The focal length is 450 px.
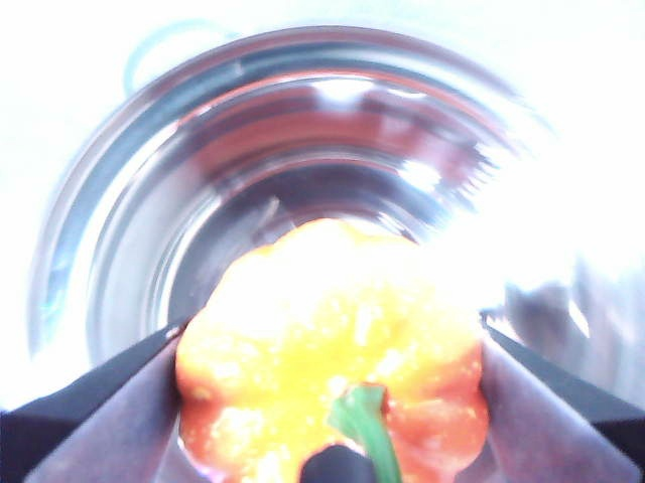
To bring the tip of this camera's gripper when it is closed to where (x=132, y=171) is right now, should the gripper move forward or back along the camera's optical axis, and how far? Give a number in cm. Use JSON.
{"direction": "forward", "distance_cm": 7.0}

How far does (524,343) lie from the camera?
0.675ft

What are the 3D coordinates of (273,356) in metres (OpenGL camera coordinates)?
(-0.012, -0.025, -0.099)

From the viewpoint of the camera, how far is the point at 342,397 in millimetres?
96

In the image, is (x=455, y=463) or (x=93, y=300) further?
(x=93, y=300)

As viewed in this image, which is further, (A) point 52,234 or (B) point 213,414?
(A) point 52,234

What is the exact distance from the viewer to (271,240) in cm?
26.4

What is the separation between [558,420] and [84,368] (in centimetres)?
17.2

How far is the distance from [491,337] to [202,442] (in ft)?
0.246

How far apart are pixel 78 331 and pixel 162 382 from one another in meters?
0.100

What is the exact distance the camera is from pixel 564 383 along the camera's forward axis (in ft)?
0.307

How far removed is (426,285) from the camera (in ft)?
0.357

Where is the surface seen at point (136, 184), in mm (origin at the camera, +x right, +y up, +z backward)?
(-88, 25, -206)

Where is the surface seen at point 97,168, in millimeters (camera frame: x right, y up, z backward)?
(-102, 31, -199)

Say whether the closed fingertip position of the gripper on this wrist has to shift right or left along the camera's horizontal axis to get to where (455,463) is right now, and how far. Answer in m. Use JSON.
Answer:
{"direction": "right", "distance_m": 0.028}

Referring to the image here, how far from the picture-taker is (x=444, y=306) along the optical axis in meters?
0.109

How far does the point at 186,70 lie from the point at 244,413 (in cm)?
15.4

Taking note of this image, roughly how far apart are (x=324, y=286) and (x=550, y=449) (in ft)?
0.190

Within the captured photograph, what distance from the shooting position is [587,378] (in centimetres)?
18.1

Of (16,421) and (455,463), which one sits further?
(455,463)

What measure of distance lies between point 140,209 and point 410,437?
163 mm

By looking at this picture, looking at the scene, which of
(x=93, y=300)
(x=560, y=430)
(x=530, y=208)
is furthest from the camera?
(x=530, y=208)

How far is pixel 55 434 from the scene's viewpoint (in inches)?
2.96

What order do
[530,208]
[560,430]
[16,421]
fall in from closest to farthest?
[16,421] → [560,430] → [530,208]

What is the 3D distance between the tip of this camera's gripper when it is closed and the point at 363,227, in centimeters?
13.9

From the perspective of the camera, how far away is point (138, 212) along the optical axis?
0.688 feet

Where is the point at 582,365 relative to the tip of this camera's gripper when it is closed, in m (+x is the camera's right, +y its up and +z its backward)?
(0.102, -0.025, -0.052)
